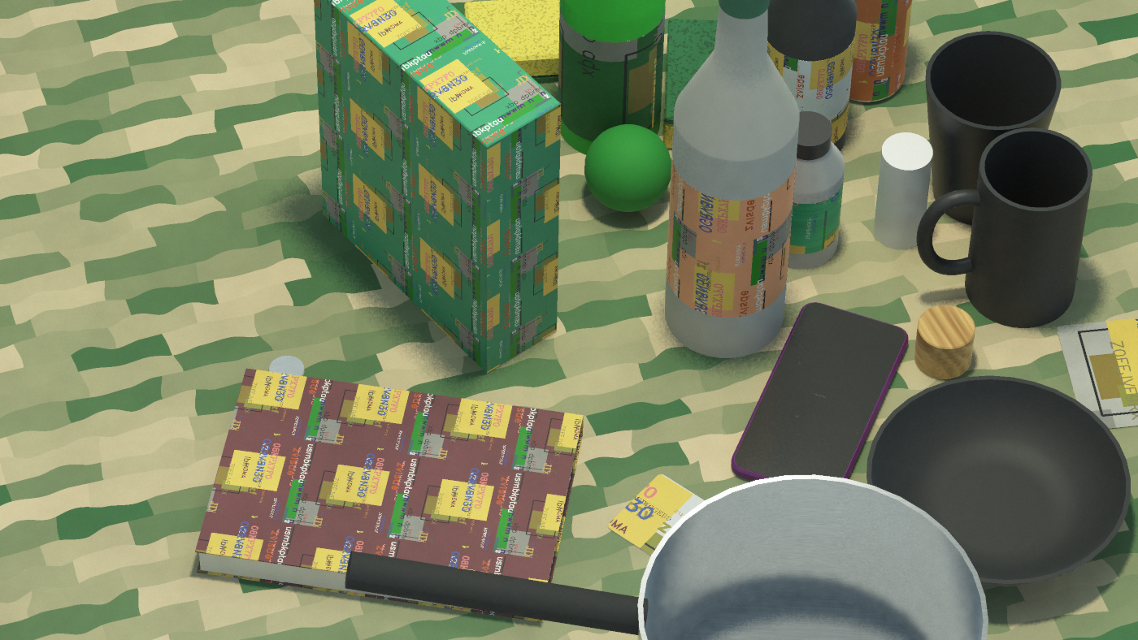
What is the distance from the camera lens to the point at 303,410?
2723 mm

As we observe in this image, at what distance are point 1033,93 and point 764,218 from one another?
9.67 inches

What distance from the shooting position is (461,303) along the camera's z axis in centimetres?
274.9

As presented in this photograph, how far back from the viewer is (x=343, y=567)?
104.16 inches

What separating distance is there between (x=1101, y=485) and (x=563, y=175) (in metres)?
0.42

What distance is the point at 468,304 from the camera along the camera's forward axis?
2741mm

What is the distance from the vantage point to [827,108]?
284.9 centimetres

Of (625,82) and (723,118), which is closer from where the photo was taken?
(723,118)

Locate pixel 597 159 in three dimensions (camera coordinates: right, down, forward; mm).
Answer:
(18, -103, 2828)

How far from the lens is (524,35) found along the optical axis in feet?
9.60

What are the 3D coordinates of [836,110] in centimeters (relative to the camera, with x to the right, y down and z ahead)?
(17.3, -13.6, 285.6)

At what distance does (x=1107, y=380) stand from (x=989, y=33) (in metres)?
0.24

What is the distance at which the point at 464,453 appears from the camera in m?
2.70

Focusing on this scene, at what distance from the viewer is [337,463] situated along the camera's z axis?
269.7cm

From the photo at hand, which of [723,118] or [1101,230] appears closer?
[723,118]

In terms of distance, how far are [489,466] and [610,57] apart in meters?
0.29
